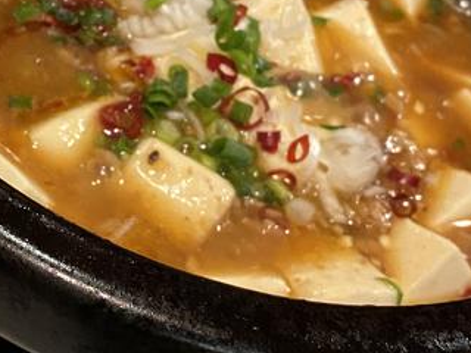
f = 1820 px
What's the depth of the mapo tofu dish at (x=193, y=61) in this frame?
Approx. 0.408 metres.
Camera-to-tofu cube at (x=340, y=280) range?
Approx. 0.379 metres.
